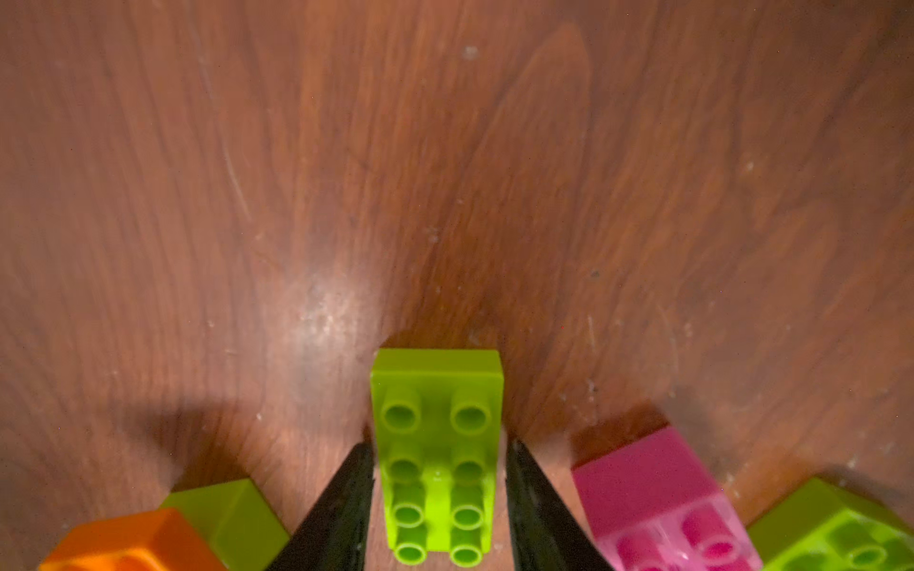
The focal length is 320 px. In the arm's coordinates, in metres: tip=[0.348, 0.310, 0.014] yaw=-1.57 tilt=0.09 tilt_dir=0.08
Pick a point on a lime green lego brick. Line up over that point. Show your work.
Lime green lego brick: at (436, 389)
Going straight down, the gripper lands at: (446, 463)
Offset right in the picture ~ -0.002 m
Offset up in the picture ~ 0.032 m
Picture right, in the arm's axes = (cos(yaw), sin(yaw)) = (cos(-1.57), sin(-1.57)) = (0.001, -1.000)
Picture up, in the arm's axes = (-sin(yaw), cos(yaw)) = (1.000, 0.001)
Move = offset right * picture right + offset up * picture up = -0.002 * (0.001, -1.000) + 0.032 * (1.000, 0.001) = (0.032, 0.002) m
New position = tip + move = (0.348, 0.310) + (0.032, 0.002) = (0.380, 0.312) m
Length of the move = sqrt(0.032**2 + 0.002**2) = 0.032 m
Lined up already (within 0.02 m)? 0.032 >= 0.02, so no
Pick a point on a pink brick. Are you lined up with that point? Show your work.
Pink brick: at (661, 516)
Going straight down, the gripper lands at: (446, 463)
Offset right in the picture ~ 0.052 m
Offset up in the picture ~ 0.005 m (as if seen from straight overhead; perspective puts the point's pixel below the landing spot)
Picture right, in the arm's axes = (cos(yaw), sin(yaw)) = (cos(-1.57), sin(-1.57)) = (0.001, -1.000)
Picture up, in the arm's axes = (-sin(yaw), cos(yaw)) = (1.000, 0.001)
Move = offset right * picture right + offset up * picture up = 0.052 * (0.001, -1.000) + 0.005 * (1.000, 0.001) = (0.005, -0.052) m
New position = tip + move = (0.348, 0.310) + (0.005, -0.052) = (0.353, 0.258) m
Length of the move = sqrt(0.005**2 + (-0.052)**2) = 0.052 m
Lined up (within 0.02 m)? 0.052 >= 0.02, so no
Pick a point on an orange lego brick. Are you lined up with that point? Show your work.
Orange lego brick: at (144, 542)
Going straight down, the gripper lands at: (446, 463)
Offset right in the picture ~ -0.070 m
Offset up in the picture ~ 0.002 m
Picture right, in the arm's axes = (cos(yaw), sin(yaw)) = (cos(-1.57), sin(-1.57)) = (0.001, -1.000)
Picture up, in the arm's axes = (-sin(yaw), cos(yaw)) = (1.000, 0.001)
Move = offset right * picture right + offset up * picture up = -0.070 * (0.001, -1.000) + 0.002 * (1.000, 0.001) = (0.002, 0.070) m
New position = tip + move = (0.348, 0.310) + (0.002, 0.070) = (0.350, 0.380) m
Length of the move = sqrt(0.002**2 + 0.070**2) = 0.070 m
Lined up (within 0.02 m)? 0.070 >= 0.02, so no
